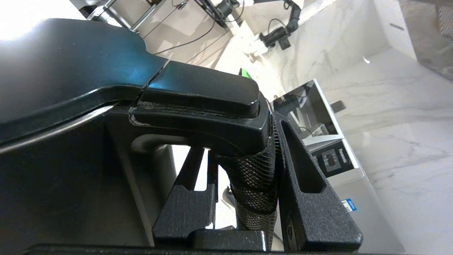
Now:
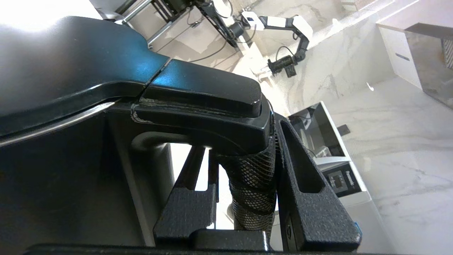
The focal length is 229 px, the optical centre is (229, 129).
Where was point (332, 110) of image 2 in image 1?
[326, 86]
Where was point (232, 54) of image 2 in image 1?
[222, 35]
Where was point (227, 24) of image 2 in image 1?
[214, 4]
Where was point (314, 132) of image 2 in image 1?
[309, 110]
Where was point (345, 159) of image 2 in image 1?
[338, 137]
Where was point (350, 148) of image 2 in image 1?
[344, 124]
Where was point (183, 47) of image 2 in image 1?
[171, 31]
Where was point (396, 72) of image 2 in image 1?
[391, 43]
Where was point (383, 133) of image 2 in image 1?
[378, 107]
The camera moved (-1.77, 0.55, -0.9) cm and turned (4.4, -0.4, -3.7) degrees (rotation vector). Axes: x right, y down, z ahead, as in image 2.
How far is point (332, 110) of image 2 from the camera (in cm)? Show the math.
Match in image 1: (326, 86)
Lens distortion: small
Without the rotation = (326, 86) rotated by (-4.4, 0.4, 3.7) degrees = (329, 110)
Parallax in x = 329 - 332 = -3 px, too small to triangulate
Depth ≈ 146.5 cm
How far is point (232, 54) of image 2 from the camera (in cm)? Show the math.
Match in image 1: (222, 35)
Lens distortion: small
Without the rotation = (222, 35) rotated by (-4.4, 0.4, 3.7) degrees = (229, 55)
Parallax in x = 229 - 232 = -3 px, too small to triangulate
Depth ≈ 143.2 cm
